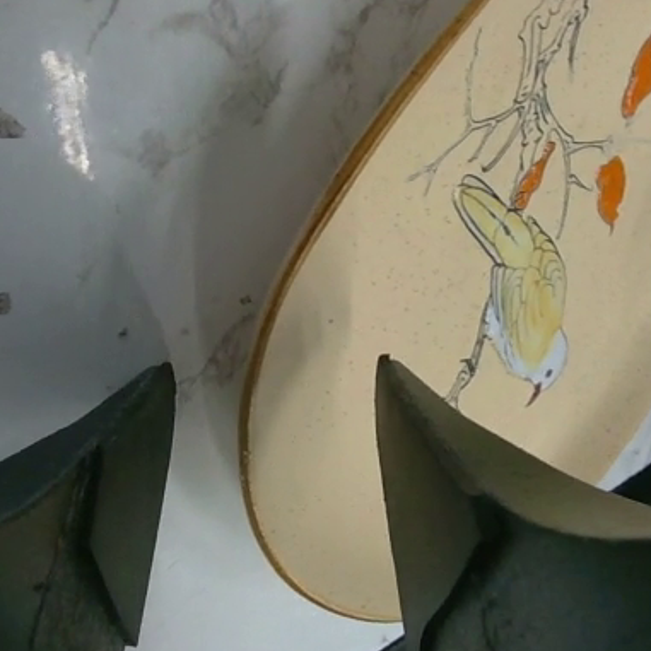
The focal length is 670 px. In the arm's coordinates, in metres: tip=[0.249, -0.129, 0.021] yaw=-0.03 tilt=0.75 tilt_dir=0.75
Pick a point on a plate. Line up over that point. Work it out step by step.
Plate: at (515, 231)
Spot straight below the gripper: (261, 371)
Offset right in the picture ≈ 0.091 m
Offset up in the picture ≈ 0.017 m
Picture right, in the arm's axes = (cos(yaw), sin(yaw)) = (cos(-0.03), sin(-0.03)) = (1.000, -0.030)
Picture up, in the arm's axes = (-sin(yaw), cos(yaw)) = (0.030, 1.000)
Move = offset right × picture right + offset up × picture up = 0.091 × (1.000, -0.030) + 0.017 × (0.030, 1.000) = (0.092, 0.014) m
Target = tip + move = (0.249, -0.129) + (0.092, 0.014) = (0.341, -0.115) m
Distance to move = √(0.092² + 0.014²) = 0.093 m
Lined up to begin with (within 0.02 m)? 0.093 ≥ 0.02, so no
